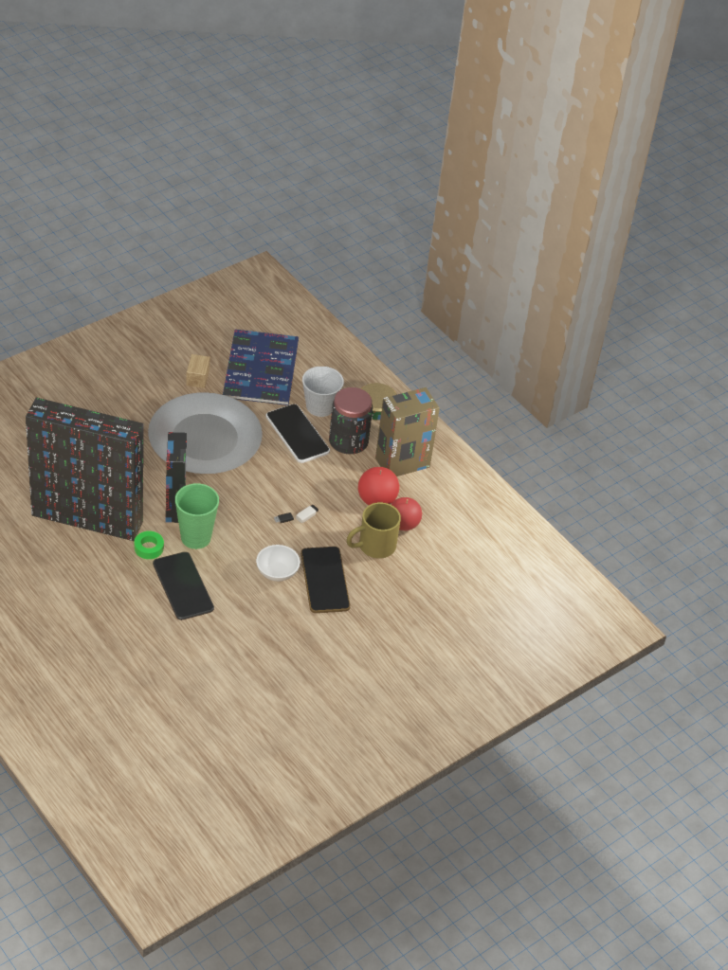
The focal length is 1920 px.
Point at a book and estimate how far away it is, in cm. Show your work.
Location: (261, 367)
Opposite edges: (228, 362), (293, 371)
Size in pixels = √((293 − 228)² + (371 − 362)²) = 66 px
True size ≈ 13.9 cm
Distance = focal length × true size ÷ size in pixels = 1920 × 13.9 ÷ 66 = 404.4 cm
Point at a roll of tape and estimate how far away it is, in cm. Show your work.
Location: (152, 550)
Opposite edges: (135, 545), (163, 545)
Size in pixels = 163 − 135 = 28 px
True size ≈ 5.5 cm
Distance = focal length × true size ÷ size in pixels = 1920 × 5.5 ÷ 28 = 377.1 cm
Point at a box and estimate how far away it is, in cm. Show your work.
Location: (407, 432)
Opposite edges: (379, 427), (434, 434)
Size in pixels = √((434 − 379)² + (434 − 427)²) = 55 px
True size ≈ 11.3 cm
Distance = focal length × true size ÷ size in pixels = 1920 × 11.3 ÷ 55 = 394.5 cm
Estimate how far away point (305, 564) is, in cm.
372.3
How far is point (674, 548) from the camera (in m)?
4.784
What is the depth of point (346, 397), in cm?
388.4
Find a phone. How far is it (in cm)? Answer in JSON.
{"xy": [298, 433], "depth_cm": 396.3}
